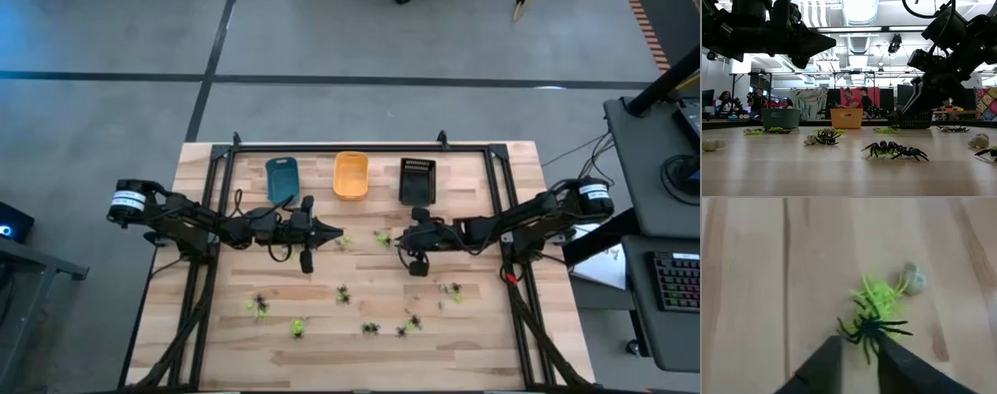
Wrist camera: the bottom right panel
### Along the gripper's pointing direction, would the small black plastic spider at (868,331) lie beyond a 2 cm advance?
Yes

